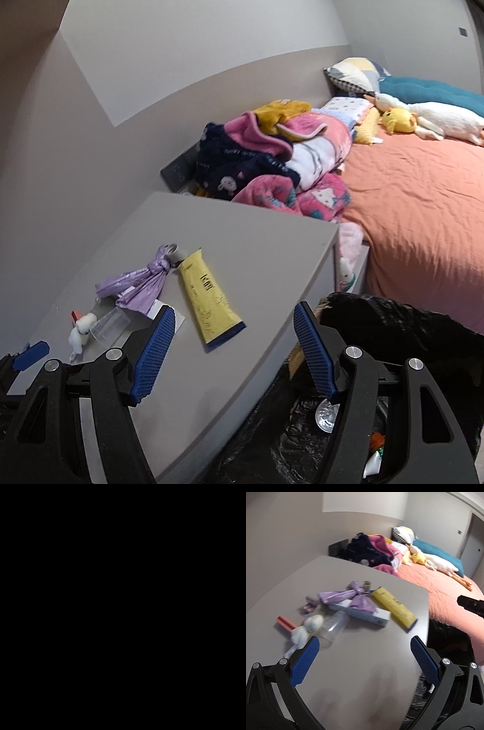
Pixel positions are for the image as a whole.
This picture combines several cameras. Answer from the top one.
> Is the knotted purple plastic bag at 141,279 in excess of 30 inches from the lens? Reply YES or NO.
NO
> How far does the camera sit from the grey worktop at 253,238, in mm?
334
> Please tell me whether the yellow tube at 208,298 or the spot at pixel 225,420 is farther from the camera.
yellow tube at 208,298
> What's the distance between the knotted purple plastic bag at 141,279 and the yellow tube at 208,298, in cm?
12.9
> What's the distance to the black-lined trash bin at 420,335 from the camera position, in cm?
24.3
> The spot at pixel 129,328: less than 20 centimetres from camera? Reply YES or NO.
NO
